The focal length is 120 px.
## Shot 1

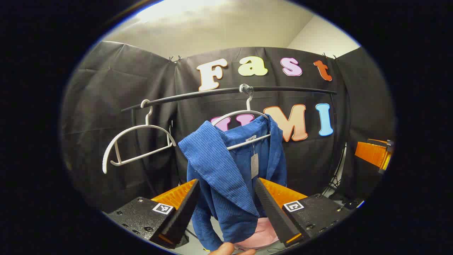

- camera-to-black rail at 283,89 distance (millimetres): 321
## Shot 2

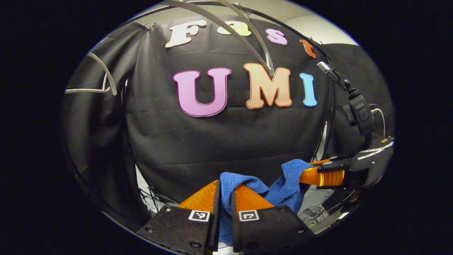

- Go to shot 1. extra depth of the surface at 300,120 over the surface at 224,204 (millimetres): 493
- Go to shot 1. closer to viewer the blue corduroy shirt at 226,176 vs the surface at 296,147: blue corduroy shirt at 226,176
